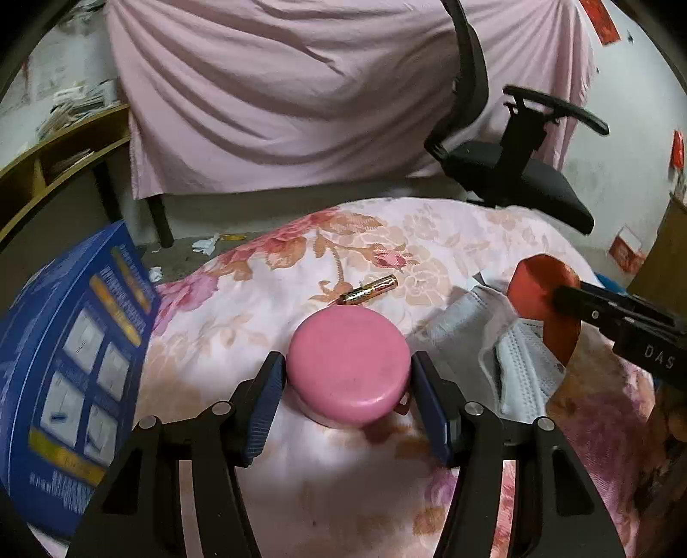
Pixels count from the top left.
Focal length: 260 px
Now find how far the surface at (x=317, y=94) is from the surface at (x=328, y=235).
about 75.4 cm
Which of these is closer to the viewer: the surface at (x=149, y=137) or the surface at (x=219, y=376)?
the surface at (x=219, y=376)
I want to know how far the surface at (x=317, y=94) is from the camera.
about 67.9 cm
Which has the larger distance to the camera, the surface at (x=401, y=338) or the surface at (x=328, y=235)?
the surface at (x=328, y=235)
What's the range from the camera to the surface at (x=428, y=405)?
about 8.4 cm
